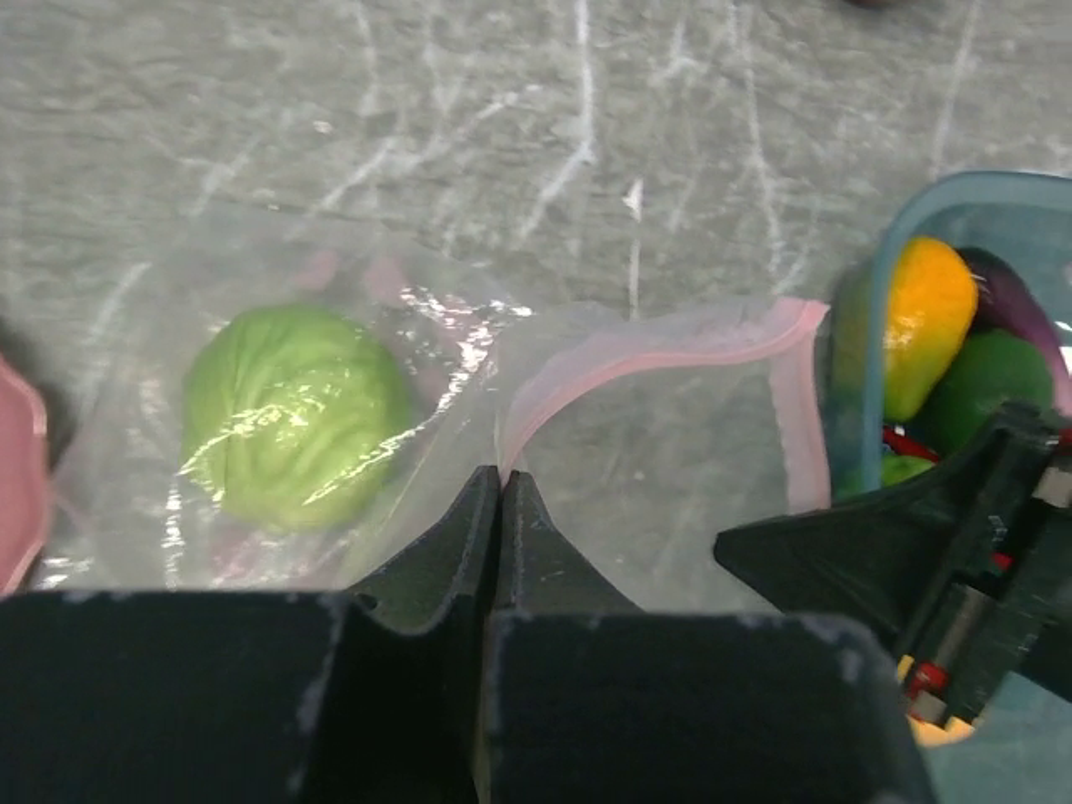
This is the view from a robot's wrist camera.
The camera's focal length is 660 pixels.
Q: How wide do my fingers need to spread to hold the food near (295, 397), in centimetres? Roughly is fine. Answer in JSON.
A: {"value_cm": 10}
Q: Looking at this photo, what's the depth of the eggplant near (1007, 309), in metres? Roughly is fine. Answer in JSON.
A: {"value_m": 0.39}
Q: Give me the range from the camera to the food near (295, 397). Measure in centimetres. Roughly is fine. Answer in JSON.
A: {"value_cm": 30}
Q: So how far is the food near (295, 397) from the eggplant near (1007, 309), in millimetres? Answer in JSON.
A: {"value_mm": 407}
